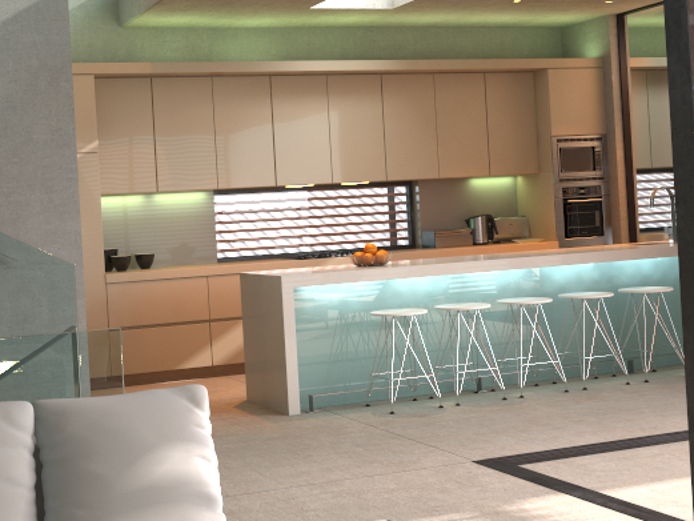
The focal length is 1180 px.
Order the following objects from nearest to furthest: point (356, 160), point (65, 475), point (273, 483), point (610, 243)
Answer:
1. point (65, 475)
2. point (273, 483)
3. point (356, 160)
4. point (610, 243)

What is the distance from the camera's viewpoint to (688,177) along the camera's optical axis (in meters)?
4.25

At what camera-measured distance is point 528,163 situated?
36.2 ft

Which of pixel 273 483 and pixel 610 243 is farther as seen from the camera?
pixel 610 243

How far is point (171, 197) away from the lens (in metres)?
10.0

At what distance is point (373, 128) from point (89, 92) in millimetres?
2597

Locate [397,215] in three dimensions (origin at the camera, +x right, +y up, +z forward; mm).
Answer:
(467, 427, 11084)

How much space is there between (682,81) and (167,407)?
7.42 ft

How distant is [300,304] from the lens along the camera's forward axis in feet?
25.7

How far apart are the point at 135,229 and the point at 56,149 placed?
2.95 meters

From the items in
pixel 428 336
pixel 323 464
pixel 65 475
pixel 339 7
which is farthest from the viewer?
pixel 339 7

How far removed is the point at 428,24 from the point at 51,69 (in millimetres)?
4739

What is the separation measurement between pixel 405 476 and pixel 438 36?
6.17 metres

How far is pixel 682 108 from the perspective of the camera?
425 cm

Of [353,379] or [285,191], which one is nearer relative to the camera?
[353,379]

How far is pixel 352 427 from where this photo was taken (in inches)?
281

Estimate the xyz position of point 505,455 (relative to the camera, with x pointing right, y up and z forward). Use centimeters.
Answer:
(81, -99, 618)

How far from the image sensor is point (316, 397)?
7.88 m

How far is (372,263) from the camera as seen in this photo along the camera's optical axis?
814 centimetres

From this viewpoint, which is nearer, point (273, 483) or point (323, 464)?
point (273, 483)

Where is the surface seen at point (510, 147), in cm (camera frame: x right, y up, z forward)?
(150, 104, 1095)

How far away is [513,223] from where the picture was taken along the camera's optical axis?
11223 mm

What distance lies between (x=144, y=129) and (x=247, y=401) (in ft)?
8.46
